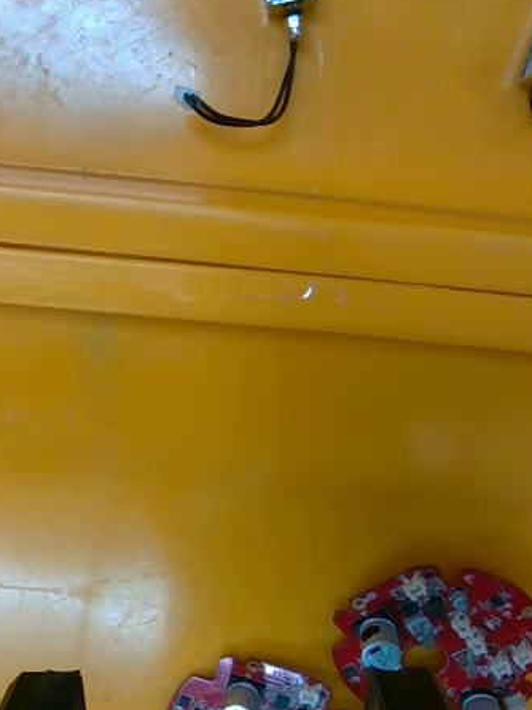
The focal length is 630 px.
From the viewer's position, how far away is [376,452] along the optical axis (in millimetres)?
254

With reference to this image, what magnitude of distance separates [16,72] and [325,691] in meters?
0.275

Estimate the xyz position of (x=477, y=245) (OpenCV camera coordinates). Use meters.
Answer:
(0.056, -0.029, 0.171)

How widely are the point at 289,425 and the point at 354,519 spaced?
5.1 centimetres

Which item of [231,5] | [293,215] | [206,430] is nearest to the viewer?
[293,215]

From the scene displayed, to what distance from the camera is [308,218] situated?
0.169 metres

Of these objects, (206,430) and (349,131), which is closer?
(349,131)

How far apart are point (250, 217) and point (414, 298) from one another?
0.050 m

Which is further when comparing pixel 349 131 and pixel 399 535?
pixel 399 535

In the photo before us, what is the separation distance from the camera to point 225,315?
0.174m

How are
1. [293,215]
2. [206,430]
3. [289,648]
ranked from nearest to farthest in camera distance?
[293,215] < [206,430] < [289,648]

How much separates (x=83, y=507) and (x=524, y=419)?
18.3 cm

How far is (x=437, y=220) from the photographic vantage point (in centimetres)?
20.1

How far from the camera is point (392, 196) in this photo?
9.05 inches

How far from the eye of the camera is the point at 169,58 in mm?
215

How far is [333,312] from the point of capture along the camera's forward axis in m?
0.174

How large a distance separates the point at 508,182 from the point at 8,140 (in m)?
0.177

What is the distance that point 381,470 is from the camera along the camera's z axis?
0.840ft

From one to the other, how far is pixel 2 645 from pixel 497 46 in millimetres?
312

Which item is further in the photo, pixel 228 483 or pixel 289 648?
pixel 289 648

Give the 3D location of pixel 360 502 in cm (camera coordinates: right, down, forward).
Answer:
(3.9, 6.1, 25.9)

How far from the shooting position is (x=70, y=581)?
26.3cm

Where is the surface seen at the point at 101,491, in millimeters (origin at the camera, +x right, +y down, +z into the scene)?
(-68, 57, 253)
